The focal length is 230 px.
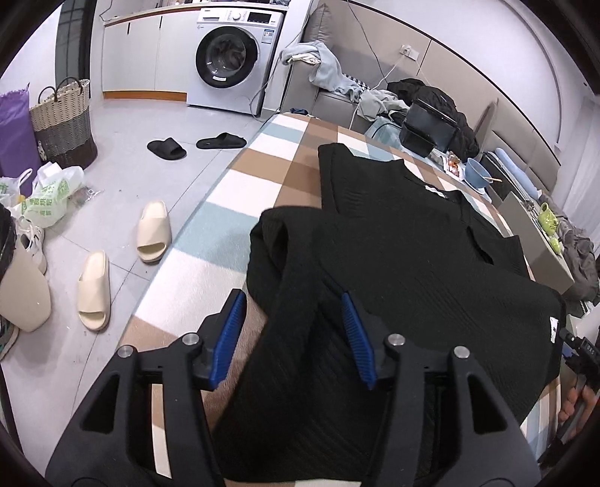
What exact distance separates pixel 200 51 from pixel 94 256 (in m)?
1.749

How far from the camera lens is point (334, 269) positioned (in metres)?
0.195

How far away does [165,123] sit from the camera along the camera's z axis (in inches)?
54.40

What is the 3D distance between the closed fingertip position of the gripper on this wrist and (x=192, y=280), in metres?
0.094

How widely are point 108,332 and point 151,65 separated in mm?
2404

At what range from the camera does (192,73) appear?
147.7cm

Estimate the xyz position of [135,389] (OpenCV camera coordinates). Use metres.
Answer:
(-0.049, 0.048, 0.048)

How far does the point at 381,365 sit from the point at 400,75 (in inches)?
101.12

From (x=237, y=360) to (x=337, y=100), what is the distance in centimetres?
158.7

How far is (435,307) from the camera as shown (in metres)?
0.197

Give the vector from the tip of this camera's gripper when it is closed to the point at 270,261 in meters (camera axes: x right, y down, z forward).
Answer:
(-0.018, -0.015, 0.054)

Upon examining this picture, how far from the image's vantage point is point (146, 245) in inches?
26.46

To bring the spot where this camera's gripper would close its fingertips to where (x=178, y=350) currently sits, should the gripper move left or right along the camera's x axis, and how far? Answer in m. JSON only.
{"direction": "left", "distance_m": 0.039}

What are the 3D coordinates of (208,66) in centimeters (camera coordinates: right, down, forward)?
(-69.1, -139.8, 141.8)

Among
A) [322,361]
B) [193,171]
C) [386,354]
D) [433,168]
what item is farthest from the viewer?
[193,171]

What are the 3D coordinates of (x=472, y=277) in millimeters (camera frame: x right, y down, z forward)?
(249, 57, 246)

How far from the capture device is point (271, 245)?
0.585 feet

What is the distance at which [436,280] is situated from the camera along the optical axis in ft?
0.740

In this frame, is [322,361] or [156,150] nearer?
[322,361]

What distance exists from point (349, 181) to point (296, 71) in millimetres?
1361

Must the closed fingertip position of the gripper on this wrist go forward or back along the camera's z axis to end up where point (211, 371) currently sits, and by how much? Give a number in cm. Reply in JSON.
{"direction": "back", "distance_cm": 6.8}

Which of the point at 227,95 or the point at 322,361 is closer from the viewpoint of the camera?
the point at 322,361

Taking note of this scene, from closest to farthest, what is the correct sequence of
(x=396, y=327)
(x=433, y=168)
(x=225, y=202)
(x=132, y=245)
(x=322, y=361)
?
(x=322, y=361) → (x=396, y=327) → (x=225, y=202) → (x=433, y=168) → (x=132, y=245)

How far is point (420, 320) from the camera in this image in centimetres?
18.1

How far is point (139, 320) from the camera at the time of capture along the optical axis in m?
0.137

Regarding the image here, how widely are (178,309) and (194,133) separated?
152.0 cm

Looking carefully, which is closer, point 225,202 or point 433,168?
point 225,202
